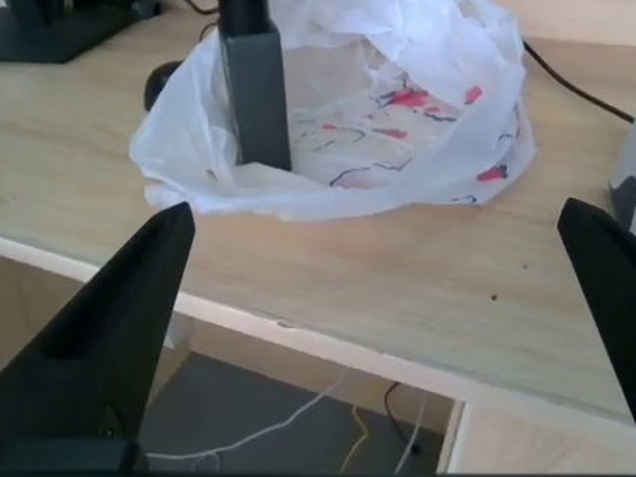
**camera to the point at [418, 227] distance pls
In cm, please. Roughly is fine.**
Estimated at 30 cm.

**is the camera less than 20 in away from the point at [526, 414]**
yes

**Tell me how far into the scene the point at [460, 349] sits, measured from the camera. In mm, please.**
It's about 227 mm away.

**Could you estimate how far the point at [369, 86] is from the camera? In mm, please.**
466 mm or so.

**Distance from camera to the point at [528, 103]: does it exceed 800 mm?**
no

